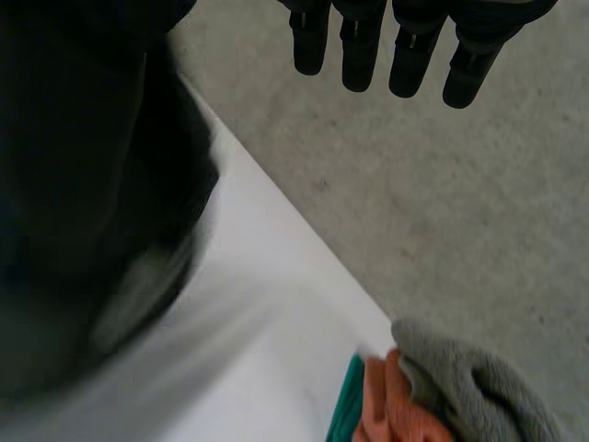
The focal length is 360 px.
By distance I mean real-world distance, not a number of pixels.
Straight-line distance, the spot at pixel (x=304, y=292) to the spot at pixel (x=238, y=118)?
17.0 inches

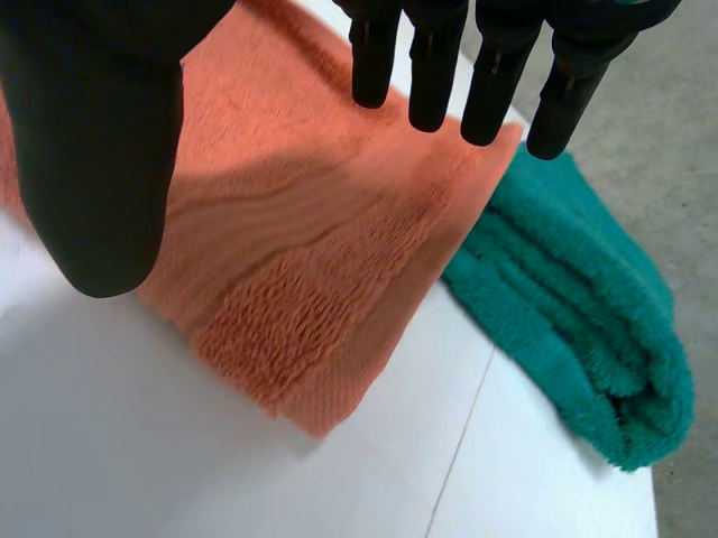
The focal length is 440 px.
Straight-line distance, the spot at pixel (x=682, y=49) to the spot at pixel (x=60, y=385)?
24.9 inches

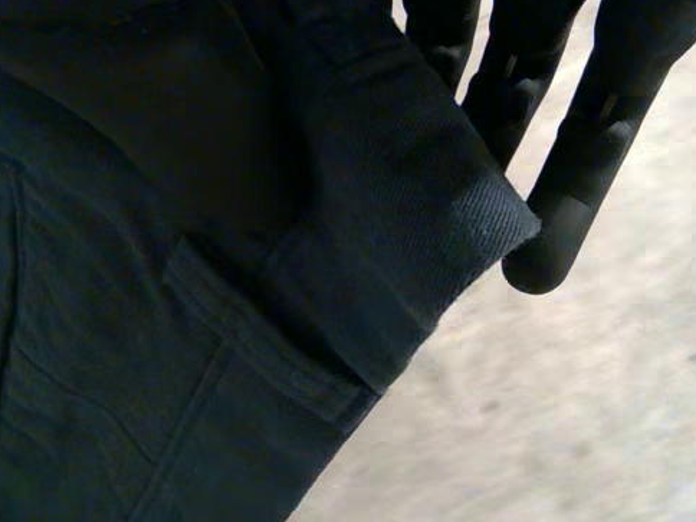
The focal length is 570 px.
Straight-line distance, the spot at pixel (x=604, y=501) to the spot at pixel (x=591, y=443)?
2.3 inches

